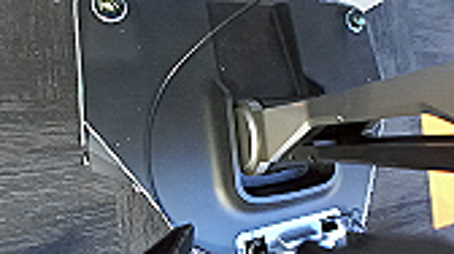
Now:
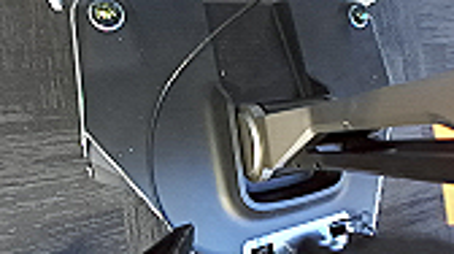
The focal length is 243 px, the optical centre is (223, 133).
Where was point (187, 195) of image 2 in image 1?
[184, 187]
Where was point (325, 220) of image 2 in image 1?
[319, 215]
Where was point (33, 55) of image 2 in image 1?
[31, 45]
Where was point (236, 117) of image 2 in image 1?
[233, 112]
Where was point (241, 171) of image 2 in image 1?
[238, 166]
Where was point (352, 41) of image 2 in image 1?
[348, 45]
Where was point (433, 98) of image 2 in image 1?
[423, 91]
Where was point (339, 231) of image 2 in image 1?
[331, 225]
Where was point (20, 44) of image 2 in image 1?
[18, 33]
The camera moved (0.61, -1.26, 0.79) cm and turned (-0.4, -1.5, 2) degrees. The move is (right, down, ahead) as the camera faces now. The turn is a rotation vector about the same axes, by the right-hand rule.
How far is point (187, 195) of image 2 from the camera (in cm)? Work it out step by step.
In image 1: (184, 187)
Lens distortion: small
With the camera's turn undone = (184, 187) rotated by (0.4, 1.5, -2) degrees = (192, 186)
Shift in y = 186 − 195 = -9 px, too small to triangulate
Depth ≈ 38.4 cm
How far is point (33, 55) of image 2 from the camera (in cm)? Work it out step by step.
In image 1: (31, 45)
Lens distortion: small
With the camera's turn undone = (31, 45) rotated by (0.4, 1.5, -2) degrees = (38, 51)
Shift in x = 38 − 33 = 5 px, too small to triangulate
Depth ≈ 60.4 cm
